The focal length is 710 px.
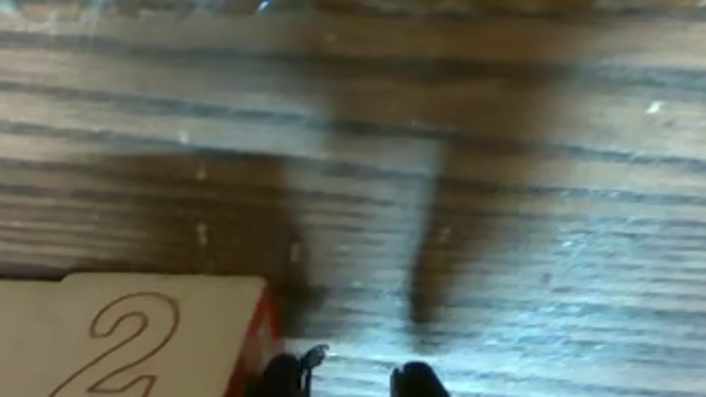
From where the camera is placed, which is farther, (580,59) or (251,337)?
(251,337)

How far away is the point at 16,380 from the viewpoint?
9.3 centimetres

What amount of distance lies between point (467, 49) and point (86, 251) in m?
0.062

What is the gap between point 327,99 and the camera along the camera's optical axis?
8.2cm

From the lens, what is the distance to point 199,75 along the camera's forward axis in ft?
0.270

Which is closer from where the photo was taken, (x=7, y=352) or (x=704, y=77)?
(x=704, y=77)

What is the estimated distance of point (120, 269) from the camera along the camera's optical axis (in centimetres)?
10.4

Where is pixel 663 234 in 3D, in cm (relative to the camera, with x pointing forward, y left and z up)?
(8.6, -3.8, -0.4)

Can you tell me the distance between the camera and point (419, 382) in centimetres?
8.7

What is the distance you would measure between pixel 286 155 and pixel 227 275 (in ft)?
0.076

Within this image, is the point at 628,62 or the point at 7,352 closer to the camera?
the point at 628,62

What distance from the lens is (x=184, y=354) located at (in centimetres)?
9.2

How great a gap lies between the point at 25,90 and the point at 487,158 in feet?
0.188

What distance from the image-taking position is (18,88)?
8.7 centimetres

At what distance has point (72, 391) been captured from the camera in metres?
0.090

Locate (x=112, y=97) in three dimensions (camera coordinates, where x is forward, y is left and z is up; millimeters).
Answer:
(86, 29, 12)

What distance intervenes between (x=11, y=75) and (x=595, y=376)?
0.088 meters

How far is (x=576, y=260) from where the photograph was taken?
0.090m

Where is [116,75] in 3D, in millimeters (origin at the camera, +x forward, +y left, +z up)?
(84, 28, 15)

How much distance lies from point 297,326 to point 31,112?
0.153ft

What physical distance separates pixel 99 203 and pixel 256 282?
0.024 m
